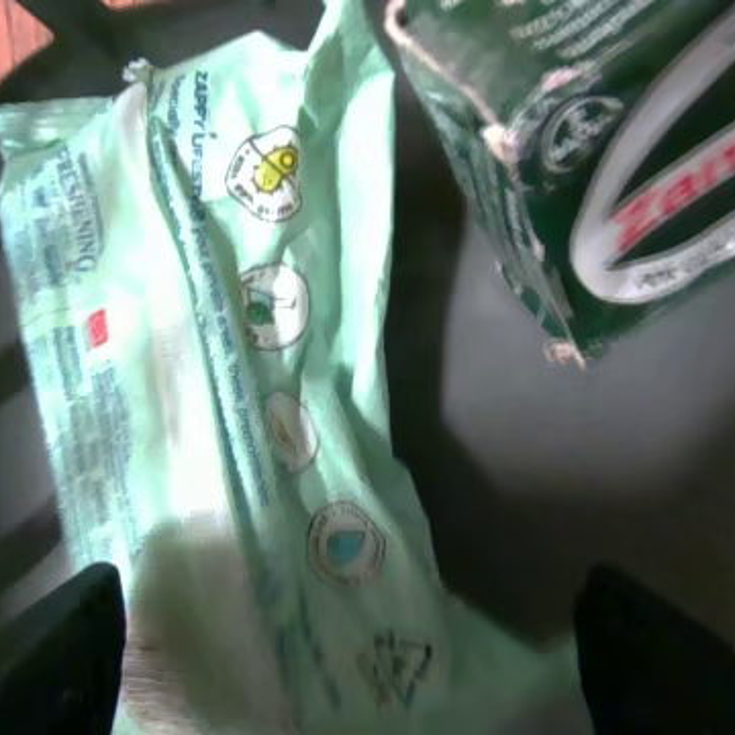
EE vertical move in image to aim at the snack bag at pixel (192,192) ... up
